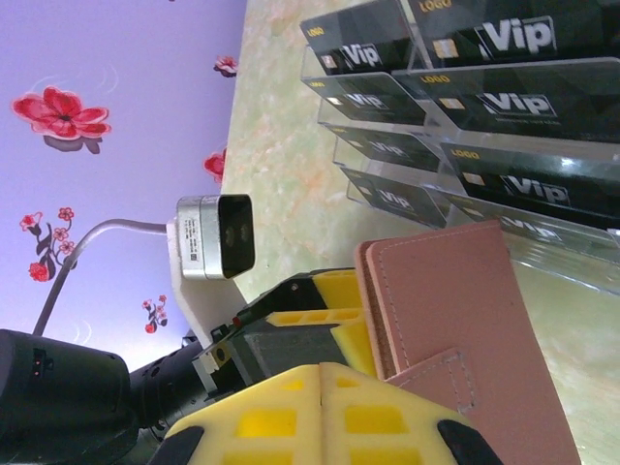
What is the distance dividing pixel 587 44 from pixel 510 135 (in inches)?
2.40

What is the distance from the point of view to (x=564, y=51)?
134mm

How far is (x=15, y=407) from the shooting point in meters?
0.15

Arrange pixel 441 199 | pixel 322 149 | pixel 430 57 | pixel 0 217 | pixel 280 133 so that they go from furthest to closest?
pixel 0 217, pixel 280 133, pixel 322 149, pixel 441 199, pixel 430 57

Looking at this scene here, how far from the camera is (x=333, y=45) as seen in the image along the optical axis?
0.23m

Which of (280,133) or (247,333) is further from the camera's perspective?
(280,133)

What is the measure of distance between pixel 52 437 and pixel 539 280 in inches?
10.13

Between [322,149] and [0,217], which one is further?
[0,217]

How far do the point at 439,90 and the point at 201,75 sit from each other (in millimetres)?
571

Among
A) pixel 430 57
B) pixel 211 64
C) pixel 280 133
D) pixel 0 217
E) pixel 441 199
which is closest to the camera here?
pixel 430 57

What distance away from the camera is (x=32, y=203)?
537mm

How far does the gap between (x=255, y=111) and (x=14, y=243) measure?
391 millimetres

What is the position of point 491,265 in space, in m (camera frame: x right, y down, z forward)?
(0.072, 0.013, 0.150)

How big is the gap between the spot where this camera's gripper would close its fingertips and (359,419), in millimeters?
22

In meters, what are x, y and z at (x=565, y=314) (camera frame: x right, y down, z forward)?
(0.136, 0.044, 0.201)

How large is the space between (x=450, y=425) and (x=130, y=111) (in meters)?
0.66

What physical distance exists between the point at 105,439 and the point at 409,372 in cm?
15.7

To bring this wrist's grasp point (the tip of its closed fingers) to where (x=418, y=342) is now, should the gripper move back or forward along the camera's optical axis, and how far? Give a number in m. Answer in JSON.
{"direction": "forward", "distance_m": 0.033}

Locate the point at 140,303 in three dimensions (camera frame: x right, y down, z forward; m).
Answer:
(-0.292, 0.120, 0.639)

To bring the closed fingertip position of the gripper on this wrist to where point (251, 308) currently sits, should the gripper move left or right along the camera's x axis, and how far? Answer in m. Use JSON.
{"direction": "left", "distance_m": 0.034}

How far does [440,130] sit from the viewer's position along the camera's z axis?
0.722ft

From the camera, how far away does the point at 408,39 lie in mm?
181

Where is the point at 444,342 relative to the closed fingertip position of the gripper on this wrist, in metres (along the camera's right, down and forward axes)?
(0.044, 0.001, 0.037)

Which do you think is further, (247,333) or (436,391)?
(247,333)

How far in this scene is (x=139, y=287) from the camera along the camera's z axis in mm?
635

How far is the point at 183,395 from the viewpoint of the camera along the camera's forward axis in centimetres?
18.6

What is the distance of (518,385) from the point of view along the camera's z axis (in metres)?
0.14
